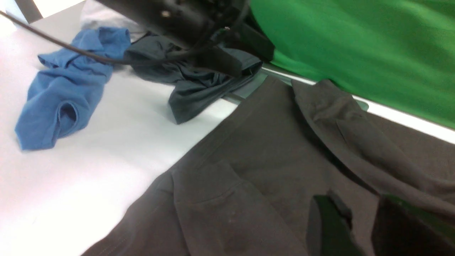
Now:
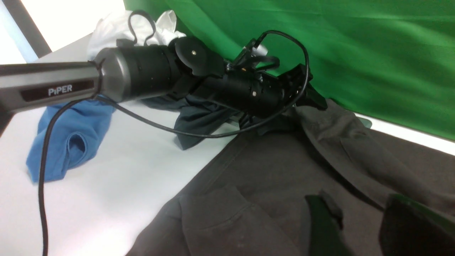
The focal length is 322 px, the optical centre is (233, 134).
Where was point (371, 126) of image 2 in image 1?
[368, 109]
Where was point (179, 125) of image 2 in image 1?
[173, 99]
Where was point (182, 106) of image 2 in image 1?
[178, 80]
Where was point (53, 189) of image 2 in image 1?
[43, 157]
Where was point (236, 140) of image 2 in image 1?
[232, 117]
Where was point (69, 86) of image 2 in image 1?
moved
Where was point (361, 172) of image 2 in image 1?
[355, 154]
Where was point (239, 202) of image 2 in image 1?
[231, 179]
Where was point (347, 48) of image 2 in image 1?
[349, 28]
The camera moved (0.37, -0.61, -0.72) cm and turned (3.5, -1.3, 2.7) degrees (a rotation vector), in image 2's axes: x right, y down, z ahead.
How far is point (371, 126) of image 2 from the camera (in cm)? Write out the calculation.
In image 1: (368, 109)
Lens distortion: small
Without the rotation = (368, 109) rotated by (-3.5, 1.3, -2.7) degrees = (375, 122)
Disparity in x = 375 − 371 = 4 px, too small to triangulate
Estimated depth ≈ 54.3 cm
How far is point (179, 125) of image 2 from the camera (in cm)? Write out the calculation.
In image 1: (173, 99)
Lens distortion: small
Without the rotation = (173, 99) rotated by (-3.5, 1.3, -2.7) degrees = (180, 122)
Disparity in y = 122 − 125 = -3 px, too small to triangulate
Estimated depth ≈ 59.1 cm
